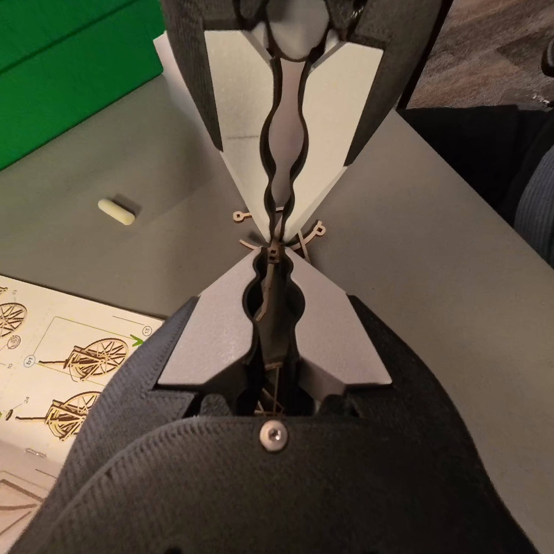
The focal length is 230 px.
distance camera the printed instruction sheet at x=60, y=344
Report lengths in centimeters. Answer in JSON. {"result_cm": 15.1}
Of the two, the spot at pixel x=310, y=505 and the green box at x=60, y=75, which one is farther back? Answer in JSON. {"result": "green box at x=60, y=75"}
Of the spot at pixel x=4, y=149 and the grey table at x=404, y=269, which is a longer way from the camera? Answer in JSON. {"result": "spot at pixel x=4, y=149"}
